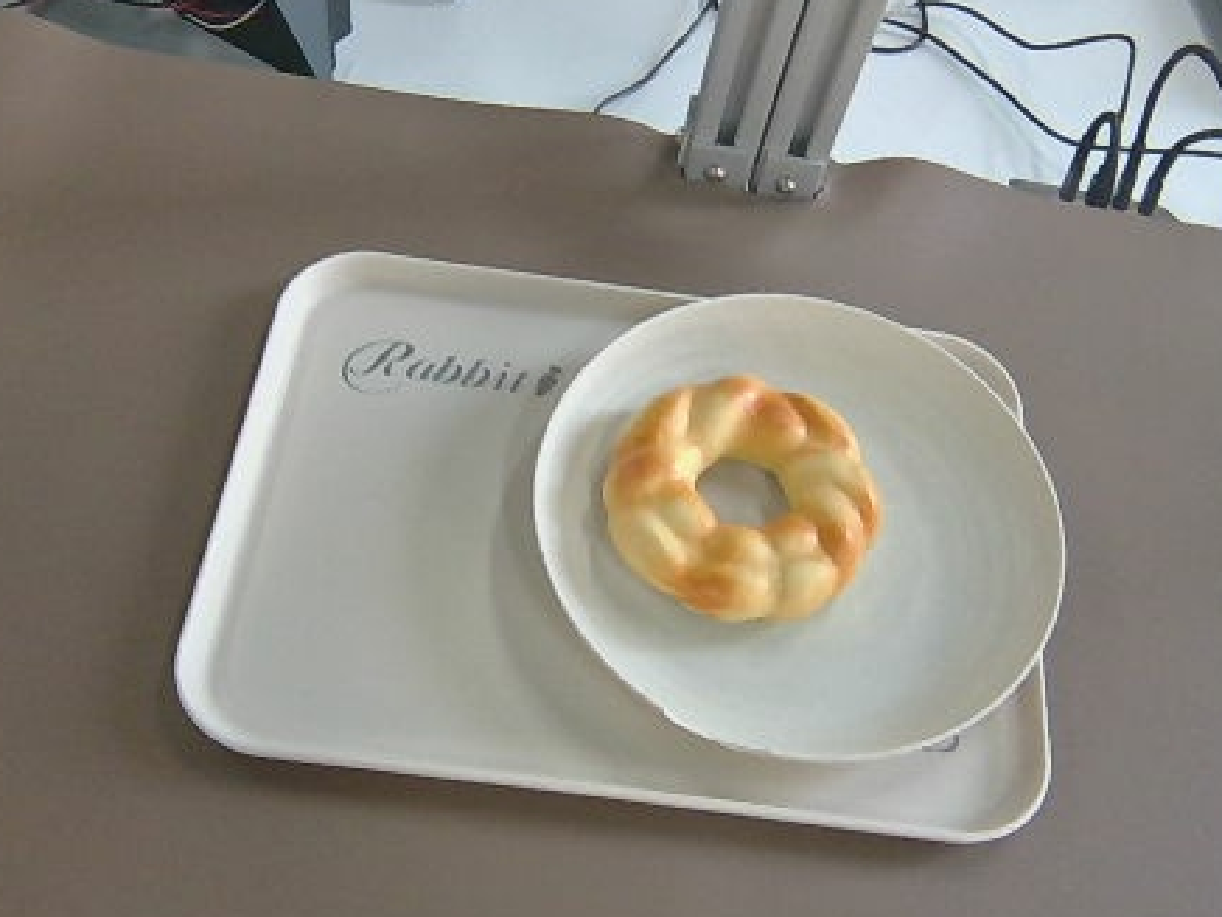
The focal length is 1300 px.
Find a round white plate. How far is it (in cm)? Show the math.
Position in the image: (937, 629)
Opposite edges: (614, 342), (984, 713)
Span in the image = √((984 − 614)² + (713 − 342)²) = 524 px
Physical span ≈ 19.3 cm
Depth = focal length × physical span ÷ span in the image = 1300 × 19.3 ÷ 524 = 47.9 cm
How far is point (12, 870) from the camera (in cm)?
39.3
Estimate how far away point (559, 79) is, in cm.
75.8
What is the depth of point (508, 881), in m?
0.40
